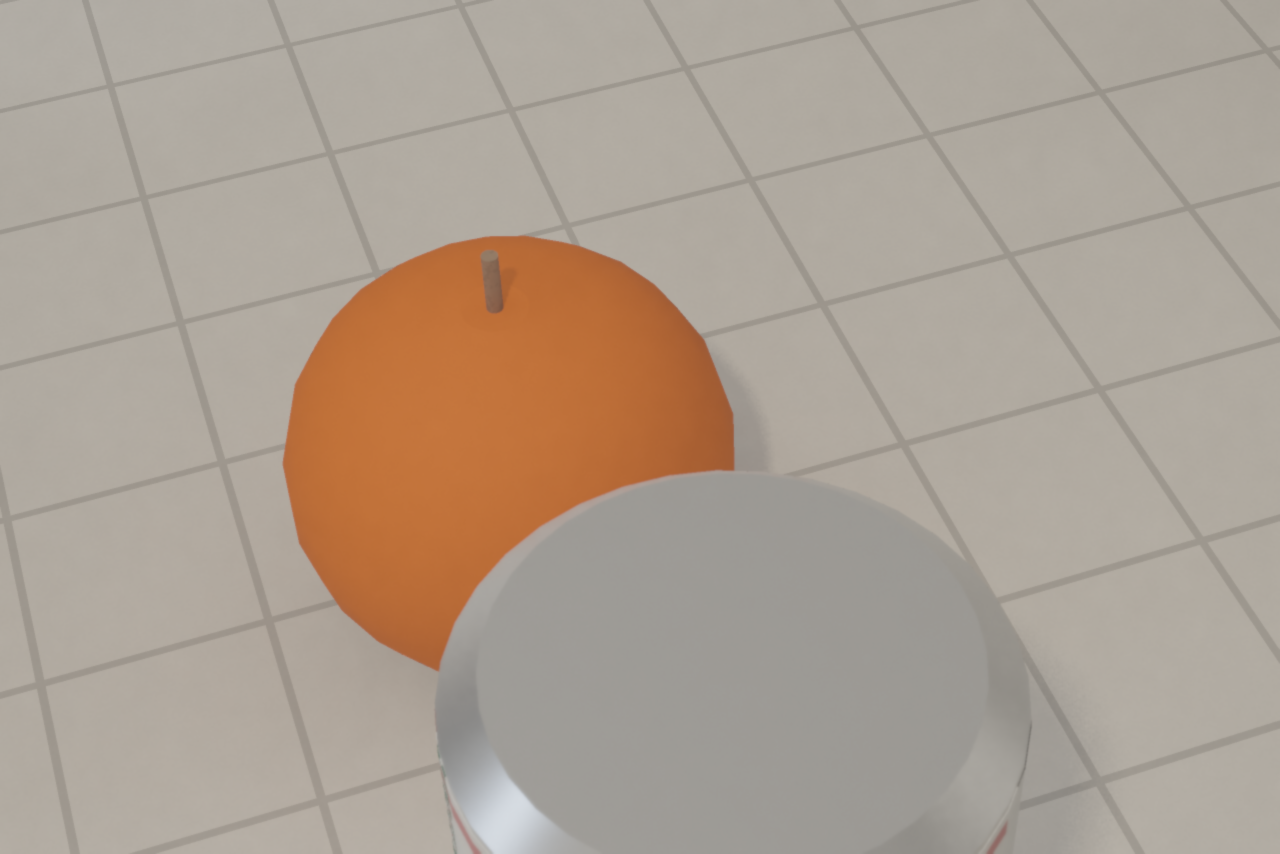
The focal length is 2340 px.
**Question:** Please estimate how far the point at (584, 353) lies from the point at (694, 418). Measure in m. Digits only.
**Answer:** 0.020

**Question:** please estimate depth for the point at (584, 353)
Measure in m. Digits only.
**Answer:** 0.335

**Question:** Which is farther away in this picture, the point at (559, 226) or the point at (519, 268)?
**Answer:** point at (559, 226)

